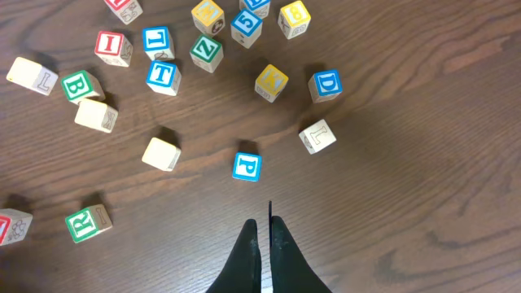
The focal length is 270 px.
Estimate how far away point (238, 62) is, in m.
0.36
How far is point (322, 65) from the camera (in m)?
0.37
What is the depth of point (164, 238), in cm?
31.9
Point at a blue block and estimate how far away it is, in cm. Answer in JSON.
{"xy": [248, 162], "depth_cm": 30.8}
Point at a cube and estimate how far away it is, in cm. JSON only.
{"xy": [89, 222], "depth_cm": 28.7}
